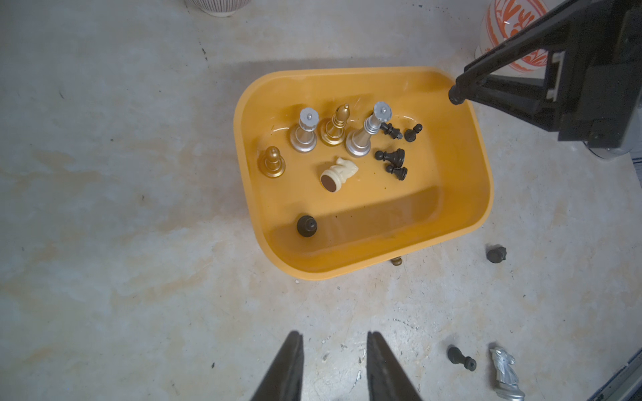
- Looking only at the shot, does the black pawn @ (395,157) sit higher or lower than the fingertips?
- In the shot, the black pawn @ (395,157) appears higher than the fingertips.
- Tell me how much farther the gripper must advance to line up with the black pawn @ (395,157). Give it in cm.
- Roughly 19.7 centimetres ahead of the tips.
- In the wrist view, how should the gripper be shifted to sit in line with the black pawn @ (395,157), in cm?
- Just 8.1 centimetres to the right and 2.0 centimetres up.
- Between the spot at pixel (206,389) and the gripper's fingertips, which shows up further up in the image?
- The gripper's fingertips are further up in the image.
